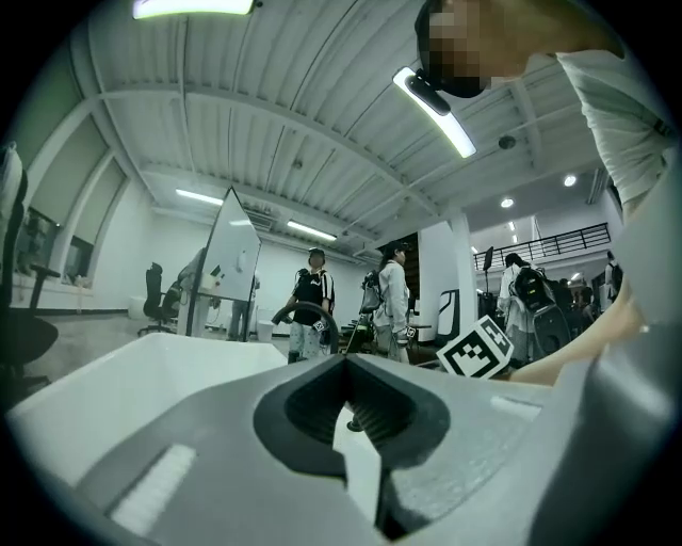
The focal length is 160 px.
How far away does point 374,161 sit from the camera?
1.794 m

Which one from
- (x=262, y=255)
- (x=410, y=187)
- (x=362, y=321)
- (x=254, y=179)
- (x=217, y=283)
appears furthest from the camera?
(x=262, y=255)

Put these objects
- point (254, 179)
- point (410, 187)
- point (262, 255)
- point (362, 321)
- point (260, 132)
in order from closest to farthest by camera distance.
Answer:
point (362, 321)
point (260, 132)
point (410, 187)
point (254, 179)
point (262, 255)

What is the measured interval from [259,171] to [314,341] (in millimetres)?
2643

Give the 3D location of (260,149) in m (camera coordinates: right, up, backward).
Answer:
(-1.143, 1.723, -1.759)

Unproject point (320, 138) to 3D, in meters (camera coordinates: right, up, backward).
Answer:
(-0.254, 1.514, -1.469)

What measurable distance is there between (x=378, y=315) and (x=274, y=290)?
321.3cm

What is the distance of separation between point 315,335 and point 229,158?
281.3cm

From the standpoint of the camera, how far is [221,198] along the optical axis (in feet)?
8.628

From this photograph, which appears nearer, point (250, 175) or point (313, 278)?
point (313, 278)

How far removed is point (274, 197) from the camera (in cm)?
270.0

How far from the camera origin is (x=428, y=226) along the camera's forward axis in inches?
112.37

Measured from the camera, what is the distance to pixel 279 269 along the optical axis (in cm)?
393.1

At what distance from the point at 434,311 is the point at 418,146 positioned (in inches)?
106.22

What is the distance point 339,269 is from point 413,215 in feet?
8.484

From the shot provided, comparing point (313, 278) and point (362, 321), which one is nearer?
point (362, 321)

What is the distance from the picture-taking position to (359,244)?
4426mm

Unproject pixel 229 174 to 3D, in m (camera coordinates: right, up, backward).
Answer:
(-1.934, 1.701, -2.150)

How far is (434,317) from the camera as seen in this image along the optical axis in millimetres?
2740

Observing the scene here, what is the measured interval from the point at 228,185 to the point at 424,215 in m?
3.613

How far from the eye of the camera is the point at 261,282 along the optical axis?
3.687 metres

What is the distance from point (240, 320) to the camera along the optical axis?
2369 mm
